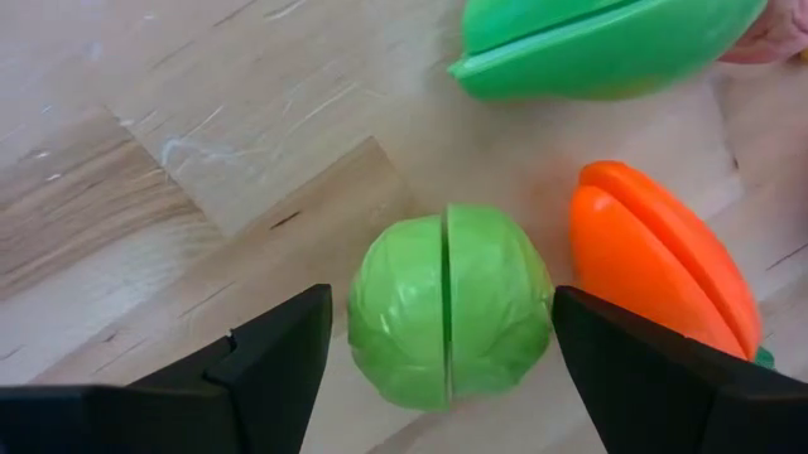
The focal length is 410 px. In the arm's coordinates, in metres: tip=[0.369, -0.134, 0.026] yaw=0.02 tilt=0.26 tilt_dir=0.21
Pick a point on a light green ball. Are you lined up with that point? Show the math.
Light green ball: at (450, 309)
Spot straight below the gripper: (445, 302)
Error right in the image ≈ -0.007 m
Error up in the image ≈ 0.009 m
Image right, in the arm's axes = (cos(yaw), sin(yaw)) = (cos(0.02), sin(0.02)) = (1.000, 0.020)
Image up, in the arm's axes = (-sin(yaw), cos(yaw)) = (-0.020, 1.000)
Move = error right · image right + error up · image up = -0.007 · (1.000, 0.020) + 0.009 · (-0.020, 1.000) = (-0.007, 0.009) m
Goal = tip + move = (0.369, -0.134) + (-0.007, 0.009) = (0.362, -0.125) m
Distance to move = √((-0.007)² + 0.009²) = 0.011 m
Lined up (within 0.02 m)? 0.011 < 0.02, so yes
